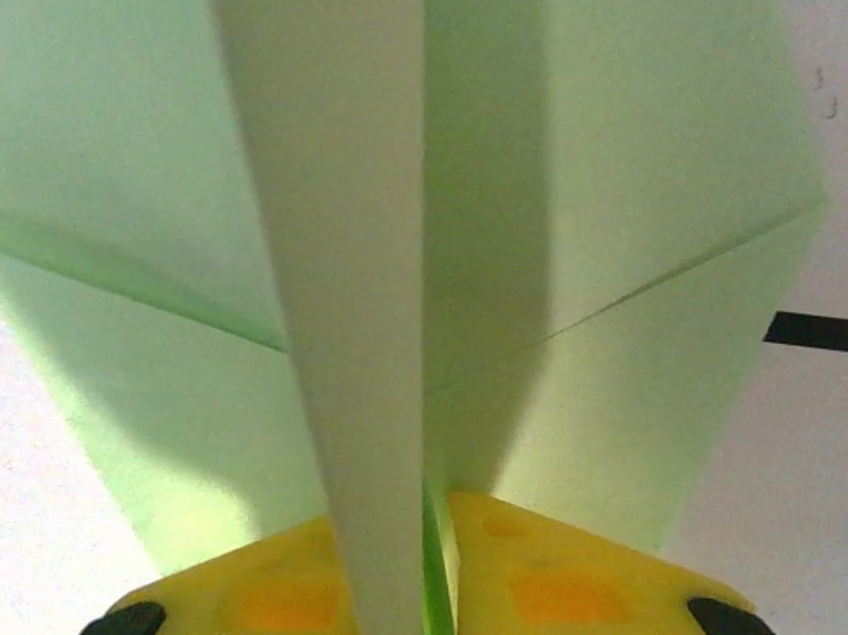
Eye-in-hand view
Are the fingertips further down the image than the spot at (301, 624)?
no
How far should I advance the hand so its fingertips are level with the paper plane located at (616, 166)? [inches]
around 0.3 in
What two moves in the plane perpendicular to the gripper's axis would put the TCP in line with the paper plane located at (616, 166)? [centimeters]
2.2 cm to the right / 4.9 cm up
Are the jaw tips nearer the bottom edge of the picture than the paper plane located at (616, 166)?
yes
